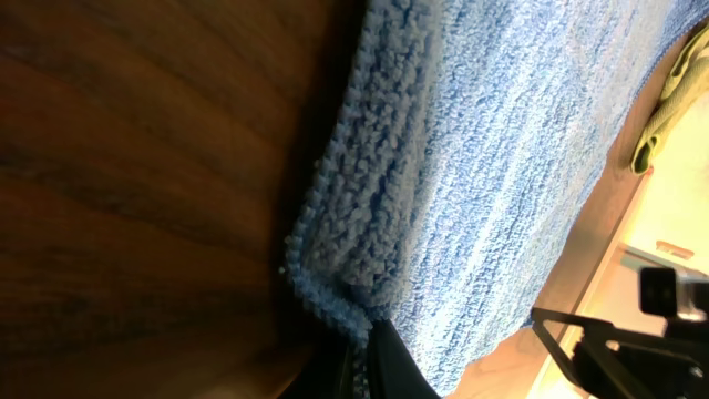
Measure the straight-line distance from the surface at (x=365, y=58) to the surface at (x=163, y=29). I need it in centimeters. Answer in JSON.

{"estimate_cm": 3.2}

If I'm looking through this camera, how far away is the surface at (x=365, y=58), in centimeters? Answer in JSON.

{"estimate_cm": 6.2}

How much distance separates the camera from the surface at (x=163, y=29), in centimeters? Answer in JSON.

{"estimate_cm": 4.2}

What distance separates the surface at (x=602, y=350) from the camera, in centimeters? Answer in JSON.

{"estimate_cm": 25.1}

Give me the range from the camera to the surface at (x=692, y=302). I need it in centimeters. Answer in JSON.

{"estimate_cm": 28.1}

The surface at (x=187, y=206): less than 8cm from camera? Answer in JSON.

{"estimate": true}

